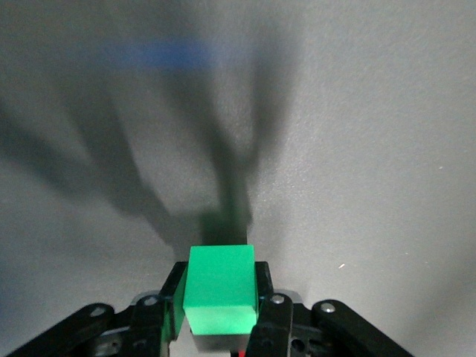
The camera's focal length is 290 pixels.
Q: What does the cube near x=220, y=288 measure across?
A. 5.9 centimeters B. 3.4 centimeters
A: B
